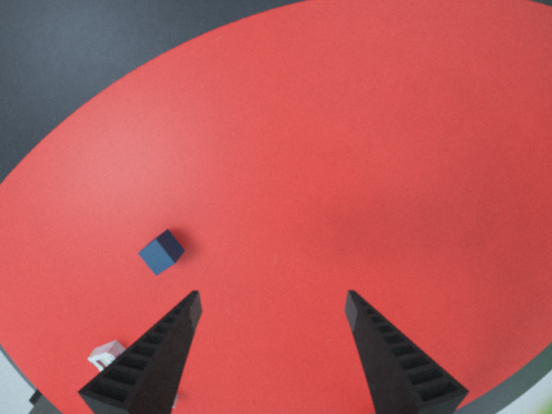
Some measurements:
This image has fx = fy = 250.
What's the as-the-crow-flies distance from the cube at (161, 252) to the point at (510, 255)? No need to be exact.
0.45 meters
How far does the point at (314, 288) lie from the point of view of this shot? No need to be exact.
0.26 meters
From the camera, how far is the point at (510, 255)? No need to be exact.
0.25 meters
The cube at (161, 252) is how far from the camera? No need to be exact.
0.22 meters
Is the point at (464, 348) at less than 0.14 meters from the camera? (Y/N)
N
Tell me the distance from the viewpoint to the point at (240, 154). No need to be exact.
0.22 meters
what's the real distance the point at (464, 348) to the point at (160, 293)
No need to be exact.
0.49 meters
